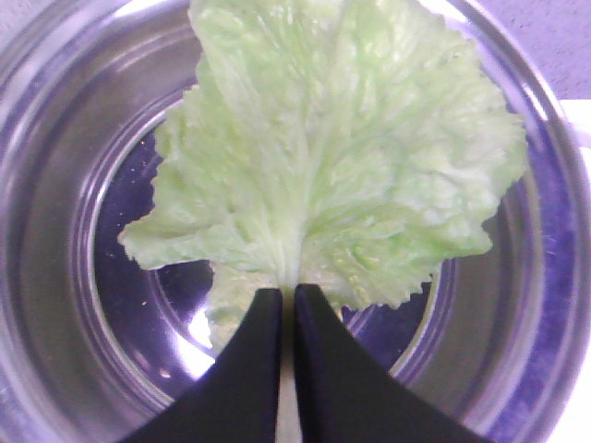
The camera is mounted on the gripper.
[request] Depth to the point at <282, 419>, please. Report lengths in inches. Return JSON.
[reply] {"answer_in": 5.4}
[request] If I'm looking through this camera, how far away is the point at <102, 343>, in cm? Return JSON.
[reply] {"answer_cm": 21.0}
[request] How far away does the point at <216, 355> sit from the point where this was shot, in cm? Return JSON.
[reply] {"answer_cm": 21.9}
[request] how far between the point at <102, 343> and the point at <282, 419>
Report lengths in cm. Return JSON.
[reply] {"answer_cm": 10.9}
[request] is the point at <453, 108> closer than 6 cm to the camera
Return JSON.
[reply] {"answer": false}
